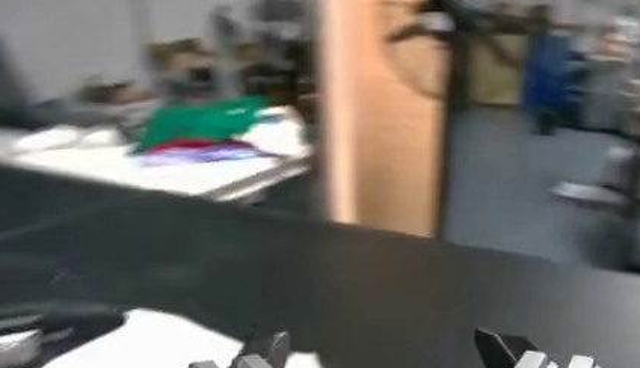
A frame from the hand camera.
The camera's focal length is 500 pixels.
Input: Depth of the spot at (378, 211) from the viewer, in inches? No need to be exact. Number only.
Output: 82
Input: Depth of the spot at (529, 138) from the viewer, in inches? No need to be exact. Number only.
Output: 198
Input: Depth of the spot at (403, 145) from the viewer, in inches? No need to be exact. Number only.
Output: 77
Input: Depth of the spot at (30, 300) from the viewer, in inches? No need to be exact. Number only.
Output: 20
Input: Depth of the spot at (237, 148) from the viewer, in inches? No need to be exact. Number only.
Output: 42
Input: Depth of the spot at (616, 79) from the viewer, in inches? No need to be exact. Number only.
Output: 208
